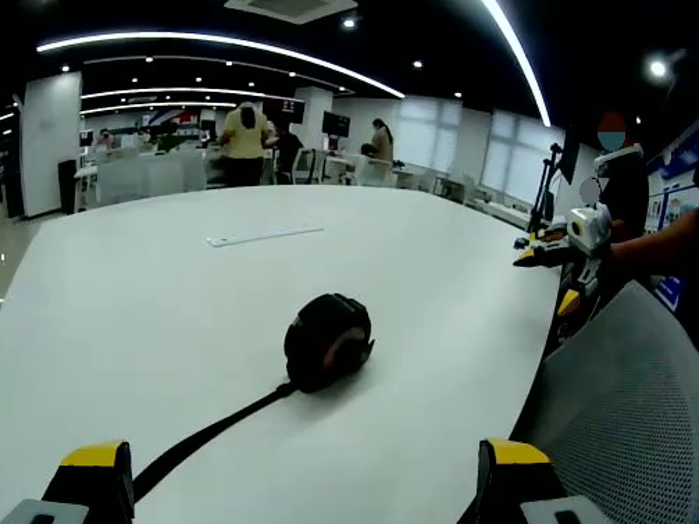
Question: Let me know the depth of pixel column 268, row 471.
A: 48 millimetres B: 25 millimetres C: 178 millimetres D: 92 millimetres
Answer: C

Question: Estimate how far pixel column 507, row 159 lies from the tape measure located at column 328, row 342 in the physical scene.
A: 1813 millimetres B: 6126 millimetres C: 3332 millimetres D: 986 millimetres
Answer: B

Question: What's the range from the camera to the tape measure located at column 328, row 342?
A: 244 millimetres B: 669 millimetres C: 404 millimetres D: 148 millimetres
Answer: A

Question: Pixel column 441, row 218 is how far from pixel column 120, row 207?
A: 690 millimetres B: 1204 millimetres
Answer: B

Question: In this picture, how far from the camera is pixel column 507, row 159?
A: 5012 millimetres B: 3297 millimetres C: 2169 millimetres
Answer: A

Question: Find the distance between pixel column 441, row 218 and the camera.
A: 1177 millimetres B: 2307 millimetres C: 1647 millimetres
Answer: A

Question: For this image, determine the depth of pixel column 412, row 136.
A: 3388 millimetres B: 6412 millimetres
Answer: B

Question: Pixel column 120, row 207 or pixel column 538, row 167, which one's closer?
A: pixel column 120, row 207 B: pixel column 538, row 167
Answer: A

